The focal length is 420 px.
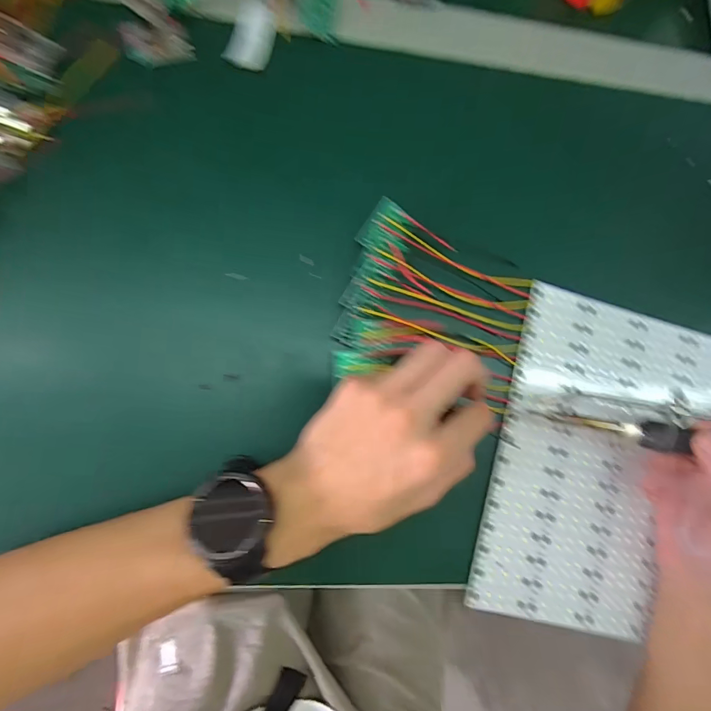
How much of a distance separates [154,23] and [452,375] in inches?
12.51

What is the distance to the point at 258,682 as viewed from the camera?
0.37m

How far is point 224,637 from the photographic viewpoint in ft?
1.25

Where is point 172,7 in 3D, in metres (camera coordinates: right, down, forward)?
(-0.128, -0.243, 0.291)

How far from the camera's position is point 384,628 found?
415 mm

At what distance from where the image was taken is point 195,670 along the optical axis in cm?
37.5

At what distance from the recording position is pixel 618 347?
32.2 cm

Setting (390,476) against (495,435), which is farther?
(495,435)

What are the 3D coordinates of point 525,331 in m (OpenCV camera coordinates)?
(0.127, -0.018, 0.310)

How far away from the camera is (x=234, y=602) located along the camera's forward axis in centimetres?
39.1

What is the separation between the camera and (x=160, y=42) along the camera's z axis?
0.29 meters

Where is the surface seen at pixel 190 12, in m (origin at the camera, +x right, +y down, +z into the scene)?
(-0.117, -0.242, 0.294)

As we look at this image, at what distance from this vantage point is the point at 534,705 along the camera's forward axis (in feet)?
3.37

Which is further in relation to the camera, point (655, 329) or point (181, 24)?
point (655, 329)

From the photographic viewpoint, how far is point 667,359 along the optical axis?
12.94 inches

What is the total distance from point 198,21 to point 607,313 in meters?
0.37

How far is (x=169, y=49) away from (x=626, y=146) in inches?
15.05

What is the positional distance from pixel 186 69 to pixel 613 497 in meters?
0.45

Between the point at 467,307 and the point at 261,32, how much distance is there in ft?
0.82

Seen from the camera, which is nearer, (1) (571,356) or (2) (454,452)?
(2) (454,452)

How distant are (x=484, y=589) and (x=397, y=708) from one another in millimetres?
202
